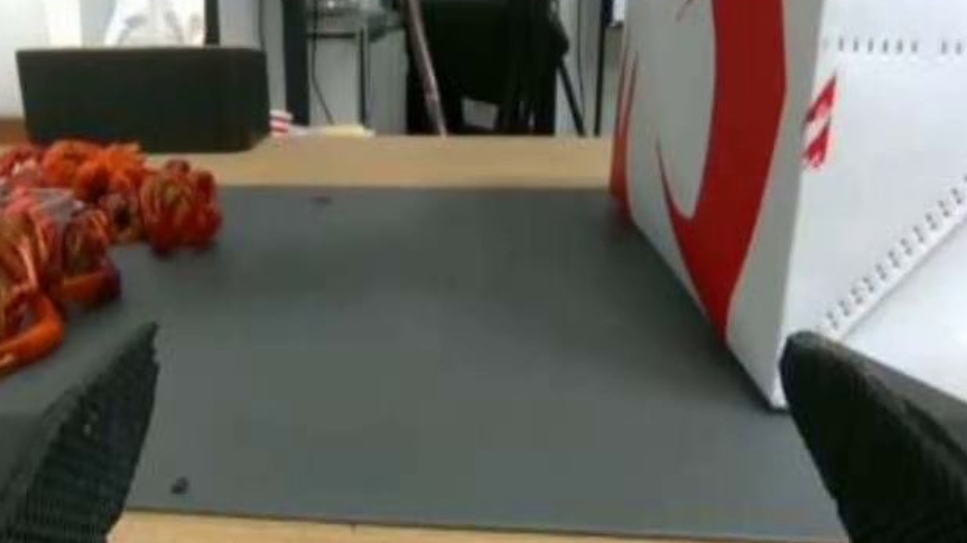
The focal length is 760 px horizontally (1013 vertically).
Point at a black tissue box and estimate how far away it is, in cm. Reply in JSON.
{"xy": [175, 100], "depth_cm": 74.9}
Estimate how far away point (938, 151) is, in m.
0.245
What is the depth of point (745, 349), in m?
0.285
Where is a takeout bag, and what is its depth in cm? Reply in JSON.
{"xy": [880, 139], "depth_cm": 24.4}
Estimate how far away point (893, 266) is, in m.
0.253
